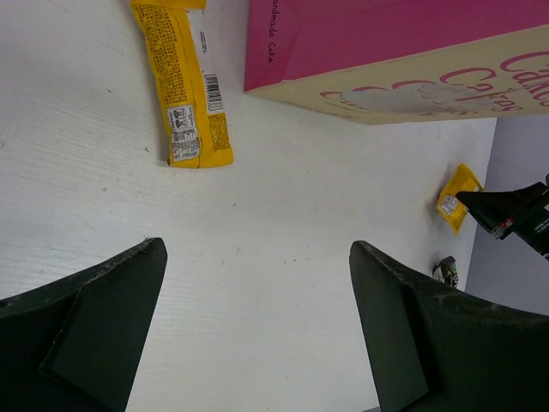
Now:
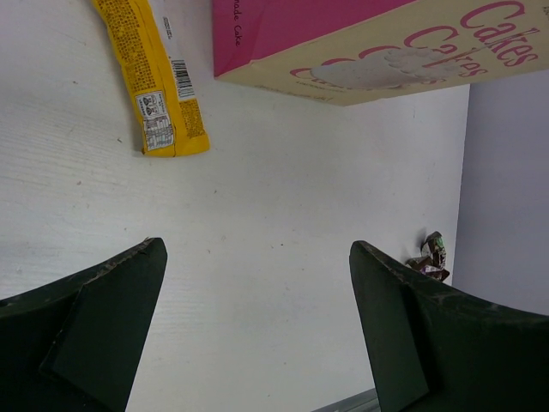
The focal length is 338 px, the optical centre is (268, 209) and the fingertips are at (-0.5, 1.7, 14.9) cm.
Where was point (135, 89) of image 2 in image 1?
[167, 101]
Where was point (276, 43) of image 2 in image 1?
[309, 66]
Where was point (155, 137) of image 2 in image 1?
[182, 150]
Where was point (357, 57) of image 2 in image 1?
[389, 87]
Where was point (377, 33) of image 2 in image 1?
[414, 68]
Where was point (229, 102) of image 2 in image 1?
[256, 116]
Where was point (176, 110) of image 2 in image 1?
[204, 123]
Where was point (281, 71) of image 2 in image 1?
[311, 92]
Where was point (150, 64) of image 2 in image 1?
[183, 78]
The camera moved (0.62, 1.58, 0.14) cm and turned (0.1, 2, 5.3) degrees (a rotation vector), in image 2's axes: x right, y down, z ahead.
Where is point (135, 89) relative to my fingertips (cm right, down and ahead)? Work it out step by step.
Match in image 1: (167, 101)
Lens distortion: small
With the camera's turn undone = (167, 101) rotated by (-0.1, -2, -5.3) degrees = (144, 111)
Parallax in y = 111 - 89 = 22 px
Pixels from centre = 111 - 209 = -98 px
Depth = (focal length × move down - pixels from centre × move ahead) / parallax = (338 × 1.58 - (-98) × 0.14) / 22 = (534.04 - (-13.72)) / 22 = 547.76 / 22 = 24.9 cm
Right of the camera = (x - centre x) × depth / focal length = (135 - 268) × 24.9 / 338 = -9.8 cm
Down from the camera = (y - centre y) × depth / focal length = (89 - 209) × 24.9 / 338 = -8.8 cm
Offset = (right, down, depth) - fingertips = (-9.8, -8.8, 24.9) - (-0.5, 1.7, 14.9) = (-9.3, -10.5, 10.0) cm
Between the fingers? no
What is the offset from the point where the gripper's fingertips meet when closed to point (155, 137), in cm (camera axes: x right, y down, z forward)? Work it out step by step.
Match in image 1: (182, 150)
Lens distortion: small
With the camera's turn undone = (182, 150) rotated by (-0.1, -2, -5.3) degrees = (164, 159)
Parallax in y = 159 - 137 = 22 px
Pixels from centre = 159 - 209 = -50 px
Depth = (focal length × move down - pixels from centre × move ahead) / parallax = (338 × 1.58 - (-50) × 0.14) / 22 = (534.04 - (-7)) / 22 = 541.04 / 22 = 24.6 cm
Right of the camera = (x - centre x) × depth / focal length = (155 - 268) × 24.6 / 338 = -8.2 cm
Down from the camera = (y - centre y) × depth / focal length = (137 - 209) × 24.6 / 338 = -5.2 cm
Offset = (right, down, depth) - fingertips = (-8.2, -5.2, 24.6) - (-0.5, 1.7, 14.9) = (-7.7, -6.9, 9.7) cm
Between the fingers? no
